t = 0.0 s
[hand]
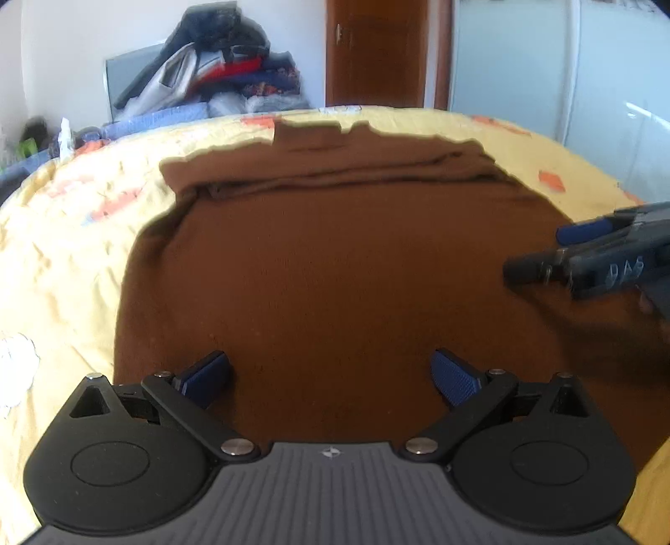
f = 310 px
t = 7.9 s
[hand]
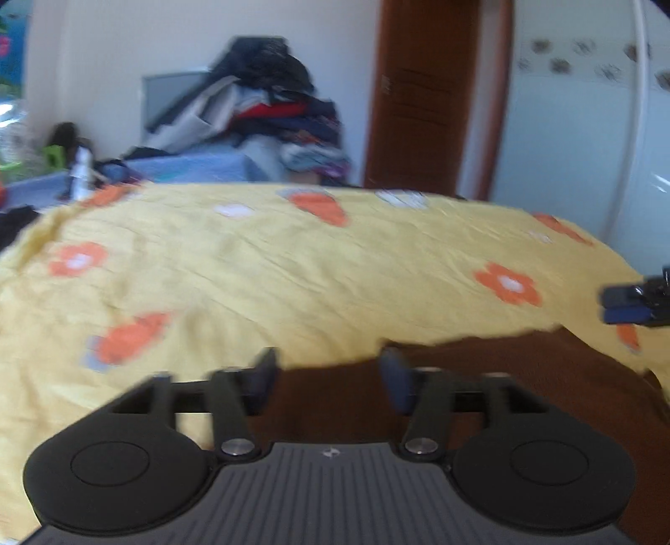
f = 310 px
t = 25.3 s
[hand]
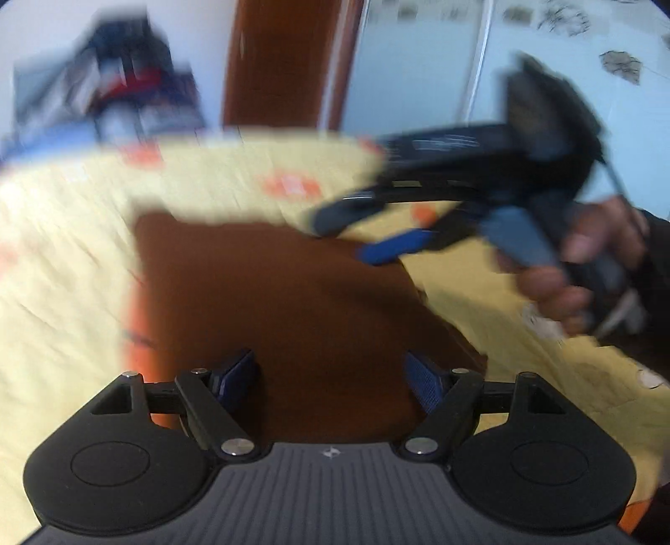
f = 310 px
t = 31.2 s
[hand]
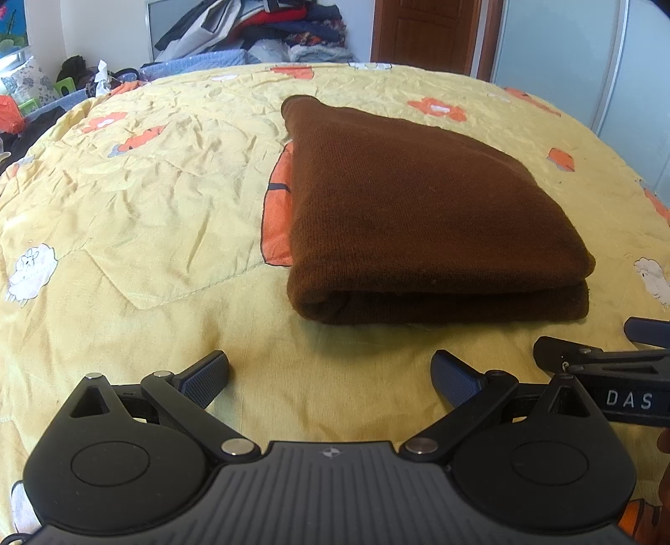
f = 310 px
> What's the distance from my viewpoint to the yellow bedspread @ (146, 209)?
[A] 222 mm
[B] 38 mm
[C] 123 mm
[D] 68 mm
[A]
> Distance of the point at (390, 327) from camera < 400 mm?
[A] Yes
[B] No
[A]
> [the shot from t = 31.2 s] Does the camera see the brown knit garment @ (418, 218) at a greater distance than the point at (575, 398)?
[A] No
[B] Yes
[B]
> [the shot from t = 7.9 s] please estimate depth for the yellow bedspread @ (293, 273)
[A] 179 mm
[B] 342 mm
[B]
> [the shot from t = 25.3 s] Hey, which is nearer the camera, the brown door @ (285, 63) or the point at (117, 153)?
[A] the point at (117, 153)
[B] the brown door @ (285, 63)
[A]
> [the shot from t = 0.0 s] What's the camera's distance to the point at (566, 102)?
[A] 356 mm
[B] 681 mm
[B]
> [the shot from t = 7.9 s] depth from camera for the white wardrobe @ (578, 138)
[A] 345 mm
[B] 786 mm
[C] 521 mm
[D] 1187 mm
[B]
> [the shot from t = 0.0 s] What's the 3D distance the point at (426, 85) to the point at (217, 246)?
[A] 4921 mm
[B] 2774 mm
[B]
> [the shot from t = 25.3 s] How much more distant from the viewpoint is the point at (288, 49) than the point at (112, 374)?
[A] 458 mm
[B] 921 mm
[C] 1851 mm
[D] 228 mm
[C]
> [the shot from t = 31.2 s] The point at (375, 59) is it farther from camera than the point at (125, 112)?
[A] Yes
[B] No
[A]
